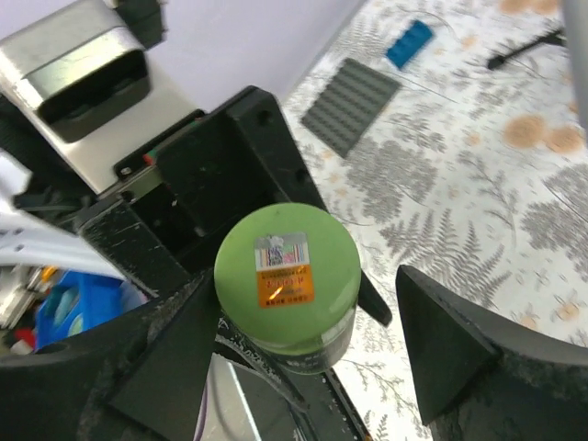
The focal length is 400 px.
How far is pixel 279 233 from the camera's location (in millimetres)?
135

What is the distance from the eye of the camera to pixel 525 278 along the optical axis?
36.1 centimetres

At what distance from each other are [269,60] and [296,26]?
7.6cm

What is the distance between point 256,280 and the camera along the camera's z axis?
0.420 ft

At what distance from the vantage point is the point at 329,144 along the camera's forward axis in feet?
1.94

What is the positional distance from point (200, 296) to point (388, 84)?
0.51m

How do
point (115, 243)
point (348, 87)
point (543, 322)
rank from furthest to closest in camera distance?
point (348, 87) → point (543, 322) → point (115, 243)

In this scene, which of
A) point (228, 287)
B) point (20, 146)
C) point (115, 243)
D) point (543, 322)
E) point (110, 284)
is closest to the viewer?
point (228, 287)

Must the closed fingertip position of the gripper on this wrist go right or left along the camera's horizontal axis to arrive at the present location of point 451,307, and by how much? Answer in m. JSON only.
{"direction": "right", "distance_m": 0.033}

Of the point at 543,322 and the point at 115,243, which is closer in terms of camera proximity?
the point at 115,243

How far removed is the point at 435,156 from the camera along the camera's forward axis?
46.9cm

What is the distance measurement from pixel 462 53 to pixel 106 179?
473 millimetres

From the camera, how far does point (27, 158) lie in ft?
0.72

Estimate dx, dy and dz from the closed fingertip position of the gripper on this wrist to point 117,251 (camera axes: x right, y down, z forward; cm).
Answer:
(-7.6, -0.8, 1.2)

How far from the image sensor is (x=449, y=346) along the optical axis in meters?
0.09

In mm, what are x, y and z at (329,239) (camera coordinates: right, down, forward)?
(12, 6, 132)

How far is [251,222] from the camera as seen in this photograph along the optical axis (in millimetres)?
139

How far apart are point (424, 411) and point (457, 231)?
0.34m

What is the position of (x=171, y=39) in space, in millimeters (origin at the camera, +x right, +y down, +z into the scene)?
(-199, -295, 654)

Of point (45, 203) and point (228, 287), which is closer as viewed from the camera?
point (228, 287)

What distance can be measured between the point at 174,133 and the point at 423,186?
0.35 meters

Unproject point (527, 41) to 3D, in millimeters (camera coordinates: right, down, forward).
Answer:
(265, -203, 438)

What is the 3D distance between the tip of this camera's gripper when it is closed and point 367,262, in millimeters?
346

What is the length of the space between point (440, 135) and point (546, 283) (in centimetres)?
21.0

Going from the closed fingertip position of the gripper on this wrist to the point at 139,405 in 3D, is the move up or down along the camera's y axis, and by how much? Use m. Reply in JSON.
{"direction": "down", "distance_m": 0.017}

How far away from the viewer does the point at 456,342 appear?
3.38 inches

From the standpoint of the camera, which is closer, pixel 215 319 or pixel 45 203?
pixel 215 319
